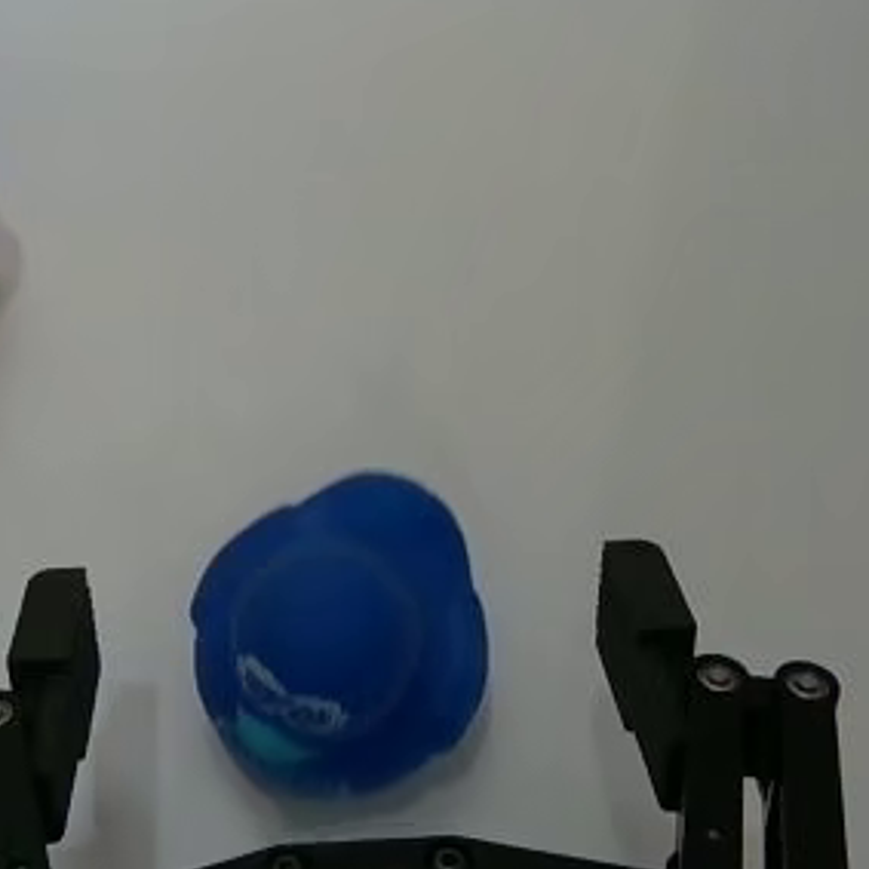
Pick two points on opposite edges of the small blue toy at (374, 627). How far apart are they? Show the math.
Real span ~ 4.6 cm
Edges: (204, 708), (471, 582)
Apparent span = sqrt((471 - 204)**2 + (708 - 582)**2) = 295 px
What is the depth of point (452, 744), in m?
0.183
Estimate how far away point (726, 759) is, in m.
0.139
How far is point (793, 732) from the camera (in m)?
0.141
